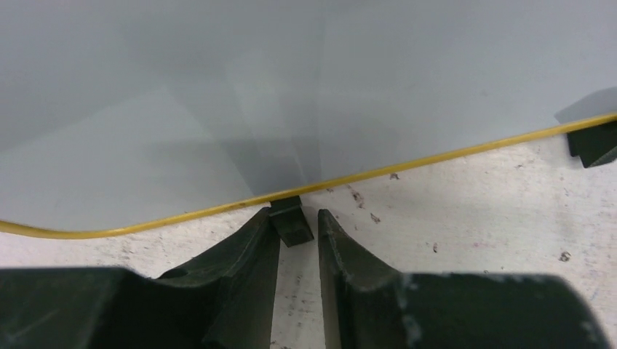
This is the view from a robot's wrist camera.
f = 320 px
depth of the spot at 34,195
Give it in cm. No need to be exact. Roughly 15 cm
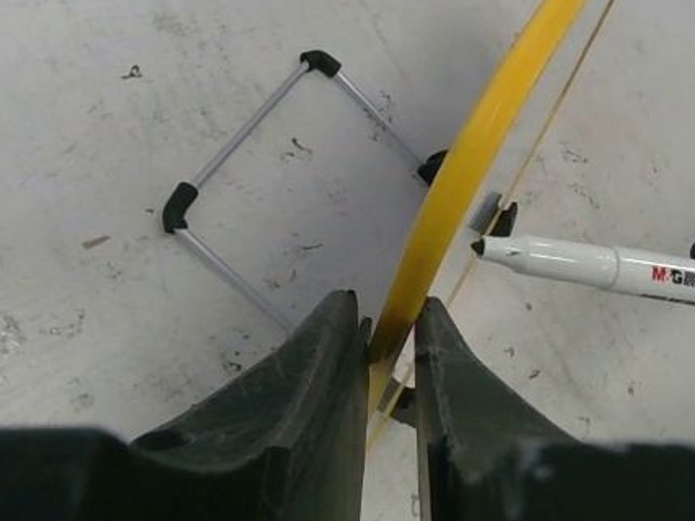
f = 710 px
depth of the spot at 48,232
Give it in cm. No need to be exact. Roughly 33 cm
